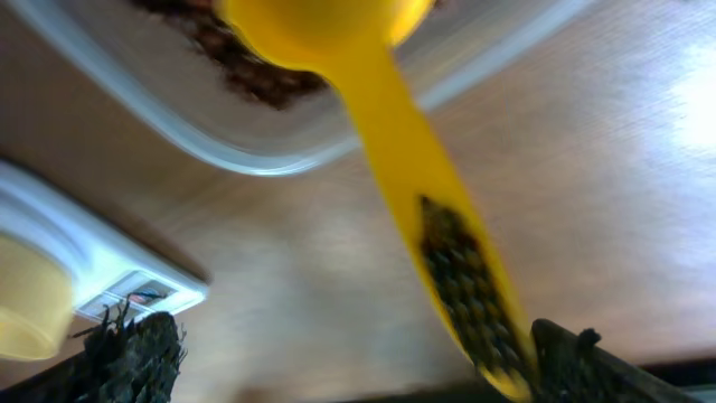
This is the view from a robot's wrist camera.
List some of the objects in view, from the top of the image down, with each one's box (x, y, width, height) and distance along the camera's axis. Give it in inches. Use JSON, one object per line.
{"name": "clear plastic container", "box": [9, 0, 584, 176], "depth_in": 4.5}
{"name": "white kitchen scale", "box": [0, 160, 208, 161], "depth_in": 11.5}
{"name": "yellow cup", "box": [0, 234, 73, 126], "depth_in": 9.9}

